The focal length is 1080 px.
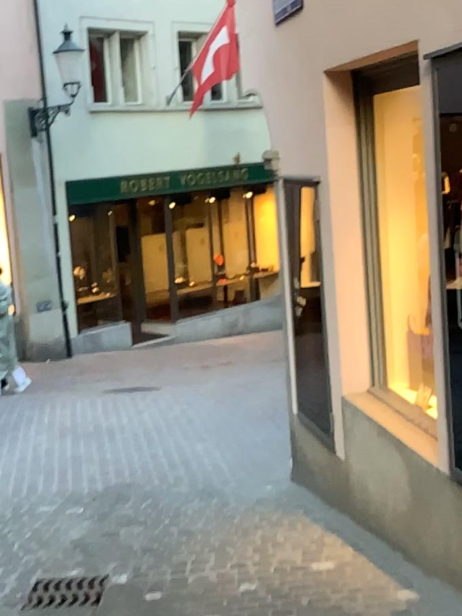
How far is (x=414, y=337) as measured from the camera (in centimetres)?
470

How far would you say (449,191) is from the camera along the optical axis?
4.32 m

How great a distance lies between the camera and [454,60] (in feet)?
13.9

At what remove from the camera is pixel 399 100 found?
4.83 meters

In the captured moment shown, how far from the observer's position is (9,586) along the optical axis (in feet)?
16.1

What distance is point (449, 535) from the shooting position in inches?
182

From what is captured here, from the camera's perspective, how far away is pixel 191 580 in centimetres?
483

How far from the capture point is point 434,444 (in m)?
4.65

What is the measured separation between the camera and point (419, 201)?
4.47m
